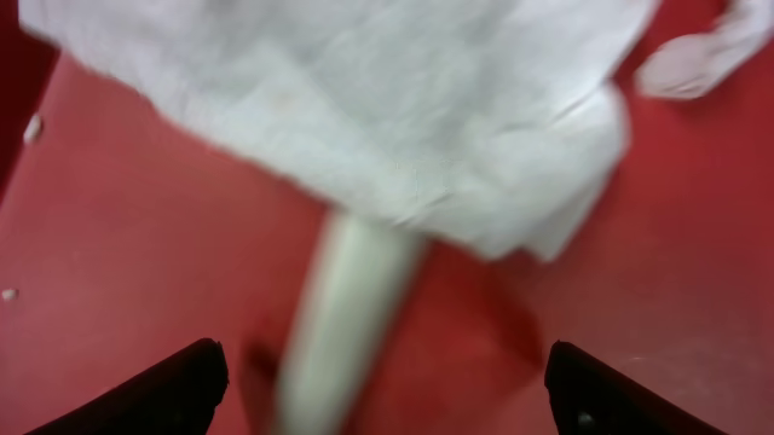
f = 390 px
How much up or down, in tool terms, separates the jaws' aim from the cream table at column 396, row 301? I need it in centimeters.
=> no cream table visible
Locate any napkins with one point.
=> column 362, row 109
